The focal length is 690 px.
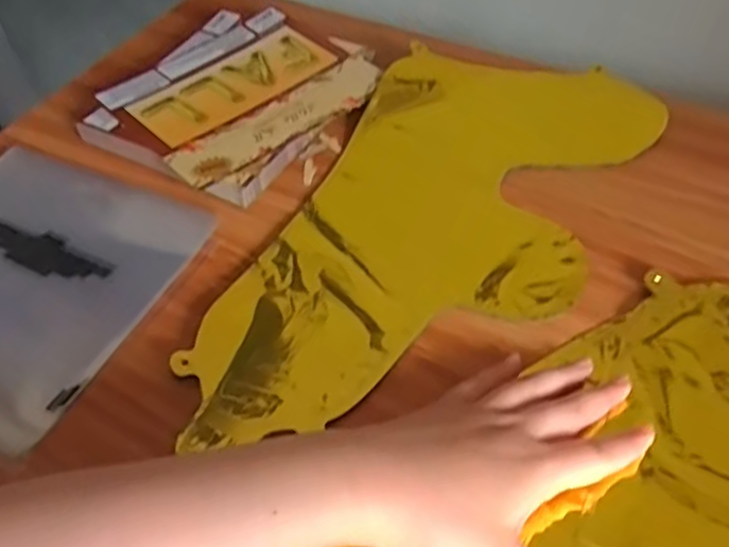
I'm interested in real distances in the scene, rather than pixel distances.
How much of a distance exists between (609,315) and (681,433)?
3.15 inches

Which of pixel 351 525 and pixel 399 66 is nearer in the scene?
pixel 351 525

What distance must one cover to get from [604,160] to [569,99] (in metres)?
0.064

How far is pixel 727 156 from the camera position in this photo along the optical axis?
1.687 ft

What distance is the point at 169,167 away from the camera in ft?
1.603

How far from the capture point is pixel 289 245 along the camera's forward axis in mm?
461

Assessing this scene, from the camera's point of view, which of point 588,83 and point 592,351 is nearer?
point 592,351

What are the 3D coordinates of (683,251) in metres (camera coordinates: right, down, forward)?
(0.205, -0.014, 0.456)

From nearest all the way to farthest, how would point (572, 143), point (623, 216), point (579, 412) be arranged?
point (579, 412) → point (623, 216) → point (572, 143)

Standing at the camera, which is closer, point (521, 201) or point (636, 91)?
point (521, 201)

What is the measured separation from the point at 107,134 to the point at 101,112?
2.0 cm

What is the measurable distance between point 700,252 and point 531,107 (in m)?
0.171

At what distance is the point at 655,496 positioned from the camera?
1.170ft

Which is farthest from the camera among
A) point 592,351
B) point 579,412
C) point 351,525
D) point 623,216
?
point 623,216

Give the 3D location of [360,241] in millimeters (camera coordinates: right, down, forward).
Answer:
(-3, -22, 484)

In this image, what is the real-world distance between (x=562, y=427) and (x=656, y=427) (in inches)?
2.25

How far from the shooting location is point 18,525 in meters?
0.282

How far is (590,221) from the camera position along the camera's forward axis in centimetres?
47.5

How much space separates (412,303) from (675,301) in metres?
0.160

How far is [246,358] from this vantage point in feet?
1.324

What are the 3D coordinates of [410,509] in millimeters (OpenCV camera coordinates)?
(19, 102, 300)

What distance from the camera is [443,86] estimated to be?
0.554 meters

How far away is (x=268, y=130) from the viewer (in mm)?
518
